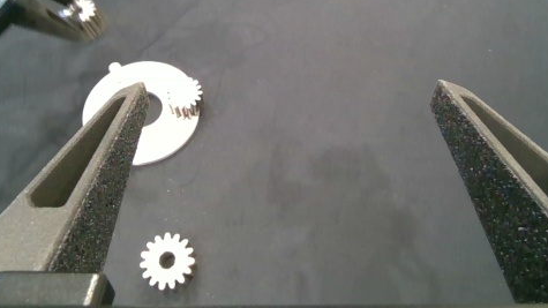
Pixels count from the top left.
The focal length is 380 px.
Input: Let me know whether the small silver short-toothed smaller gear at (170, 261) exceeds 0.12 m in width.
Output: No
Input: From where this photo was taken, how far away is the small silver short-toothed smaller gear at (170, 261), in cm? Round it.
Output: Around 37 cm
